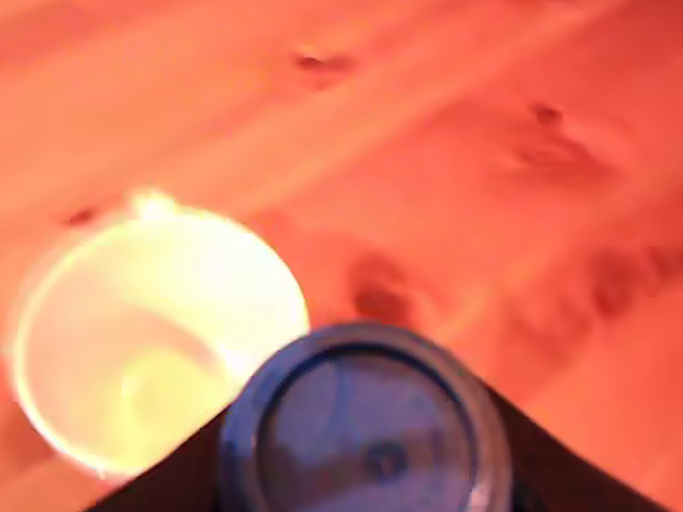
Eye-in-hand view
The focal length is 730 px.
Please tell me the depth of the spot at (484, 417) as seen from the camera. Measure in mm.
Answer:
91mm
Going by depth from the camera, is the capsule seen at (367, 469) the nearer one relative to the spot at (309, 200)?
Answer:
yes
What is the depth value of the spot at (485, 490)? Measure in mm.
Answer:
86mm
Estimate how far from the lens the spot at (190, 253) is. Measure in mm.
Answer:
244mm
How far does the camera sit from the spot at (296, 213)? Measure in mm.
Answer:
343mm
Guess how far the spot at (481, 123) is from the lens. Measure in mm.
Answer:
385mm
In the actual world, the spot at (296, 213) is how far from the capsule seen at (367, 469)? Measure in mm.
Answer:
260mm
